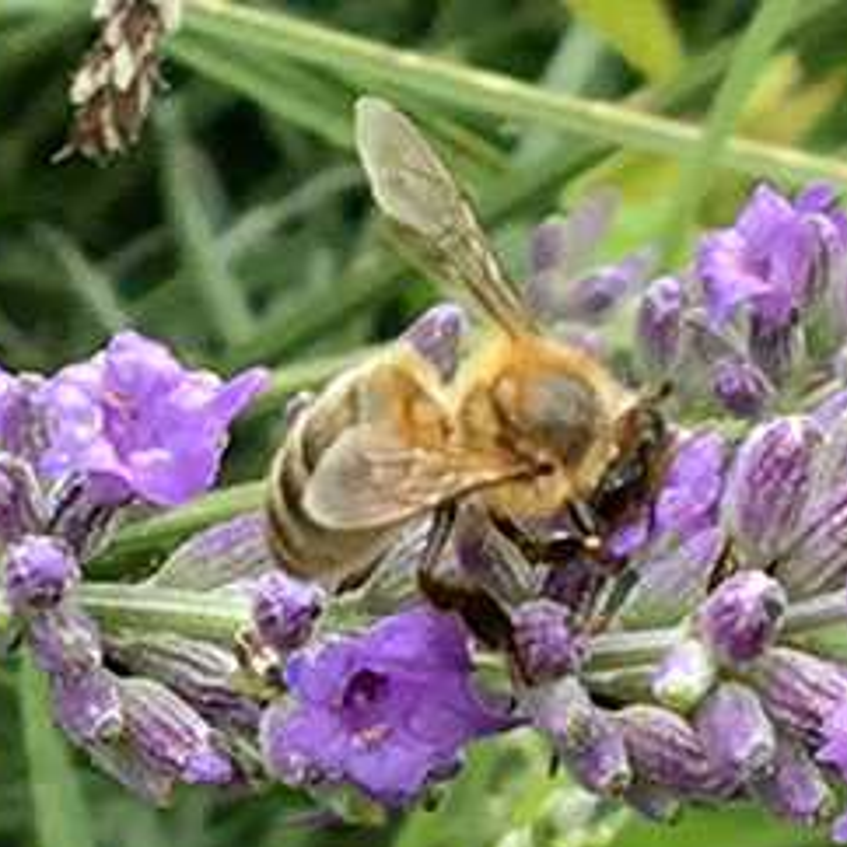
| true width of the honey bee | 0.01 m |
| the honey bee depth | 0.11 m |
